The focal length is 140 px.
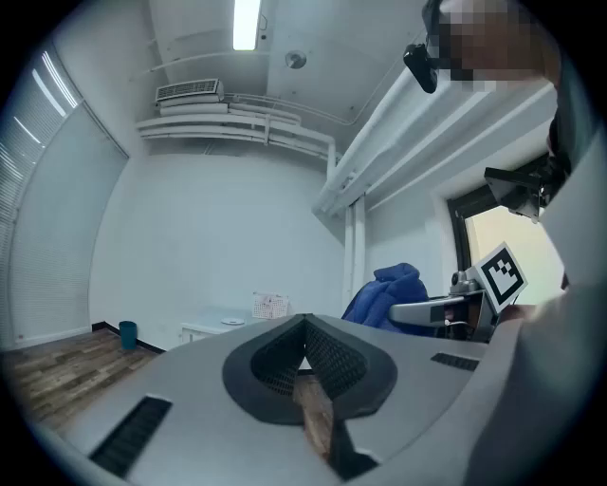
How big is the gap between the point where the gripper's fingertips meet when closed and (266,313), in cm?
127.5

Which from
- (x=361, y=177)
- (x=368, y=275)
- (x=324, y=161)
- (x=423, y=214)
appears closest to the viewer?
(x=423, y=214)

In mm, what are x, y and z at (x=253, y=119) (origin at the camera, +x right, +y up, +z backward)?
(-552, 1377, -1239)

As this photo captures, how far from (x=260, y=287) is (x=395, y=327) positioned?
1452 millimetres

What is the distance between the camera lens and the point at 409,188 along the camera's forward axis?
0.972 m

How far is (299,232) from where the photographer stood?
166.7cm

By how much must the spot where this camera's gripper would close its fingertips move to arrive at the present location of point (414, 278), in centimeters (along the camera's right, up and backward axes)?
(13.6, 0.8, -4.6)

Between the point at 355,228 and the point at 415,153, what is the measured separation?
82.2 centimetres

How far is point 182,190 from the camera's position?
1397 mm

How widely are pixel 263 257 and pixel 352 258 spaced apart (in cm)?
93.5

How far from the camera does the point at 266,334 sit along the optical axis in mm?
78

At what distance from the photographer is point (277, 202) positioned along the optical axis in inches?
65.82

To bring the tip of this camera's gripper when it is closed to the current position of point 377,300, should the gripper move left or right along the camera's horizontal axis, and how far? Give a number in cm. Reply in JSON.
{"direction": "right", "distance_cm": 9.6}

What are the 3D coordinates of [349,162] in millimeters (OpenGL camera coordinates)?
(330, 584, -928)

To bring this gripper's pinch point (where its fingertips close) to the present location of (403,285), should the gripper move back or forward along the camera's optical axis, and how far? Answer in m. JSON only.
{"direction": "forward", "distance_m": 0.053}

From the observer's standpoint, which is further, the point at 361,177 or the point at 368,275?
the point at 368,275

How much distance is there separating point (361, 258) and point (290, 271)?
2.499 ft

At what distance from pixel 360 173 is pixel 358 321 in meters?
1.182

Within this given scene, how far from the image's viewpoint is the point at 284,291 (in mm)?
1490

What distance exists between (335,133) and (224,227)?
1972 millimetres

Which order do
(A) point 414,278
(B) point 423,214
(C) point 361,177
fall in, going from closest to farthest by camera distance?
(A) point 414,278 → (B) point 423,214 → (C) point 361,177

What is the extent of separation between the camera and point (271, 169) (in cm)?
174.5

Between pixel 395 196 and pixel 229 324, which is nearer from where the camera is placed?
pixel 229 324

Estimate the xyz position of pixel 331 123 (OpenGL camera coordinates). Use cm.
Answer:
(38.3, 165.7, -162.2)

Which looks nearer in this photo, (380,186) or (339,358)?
(339,358)

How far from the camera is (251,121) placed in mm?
1255

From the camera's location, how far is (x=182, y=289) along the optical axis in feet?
3.981
